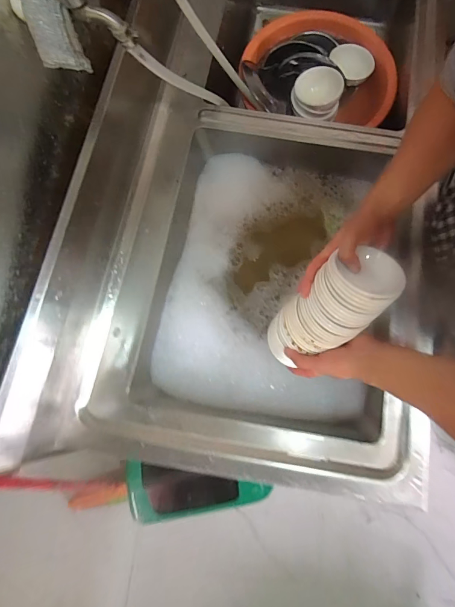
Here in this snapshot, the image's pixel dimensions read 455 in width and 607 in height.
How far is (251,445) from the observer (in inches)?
23.95

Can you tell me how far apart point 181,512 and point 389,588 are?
2.810ft

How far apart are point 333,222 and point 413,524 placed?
1.153 meters

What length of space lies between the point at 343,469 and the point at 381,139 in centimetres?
56.8

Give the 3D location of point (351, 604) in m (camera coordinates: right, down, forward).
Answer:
(0.427, 0.951, 1.329)

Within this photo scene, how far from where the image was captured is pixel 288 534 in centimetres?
138.8

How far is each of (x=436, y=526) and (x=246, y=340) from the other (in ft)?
3.628

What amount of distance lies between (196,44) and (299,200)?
0.390 metres

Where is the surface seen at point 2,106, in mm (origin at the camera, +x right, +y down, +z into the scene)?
(-271, -245, 437)

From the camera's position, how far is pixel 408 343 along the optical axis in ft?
1.918

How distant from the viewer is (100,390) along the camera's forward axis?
649mm

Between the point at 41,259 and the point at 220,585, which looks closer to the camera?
the point at 41,259

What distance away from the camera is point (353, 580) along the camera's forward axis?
1.341 m

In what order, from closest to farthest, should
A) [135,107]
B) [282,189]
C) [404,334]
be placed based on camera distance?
[404,334]
[135,107]
[282,189]

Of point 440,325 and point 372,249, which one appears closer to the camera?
point 372,249

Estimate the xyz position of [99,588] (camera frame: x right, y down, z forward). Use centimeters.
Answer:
(-39.2, 90.0, 147.7)

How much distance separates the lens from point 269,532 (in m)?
1.410

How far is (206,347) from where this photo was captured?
29.23 inches

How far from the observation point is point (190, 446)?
613 mm

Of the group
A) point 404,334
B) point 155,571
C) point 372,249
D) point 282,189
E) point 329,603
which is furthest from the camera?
point 155,571

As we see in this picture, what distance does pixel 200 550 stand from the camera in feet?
4.838

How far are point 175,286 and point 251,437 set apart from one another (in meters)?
0.321

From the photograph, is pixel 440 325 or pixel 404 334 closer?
pixel 440 325
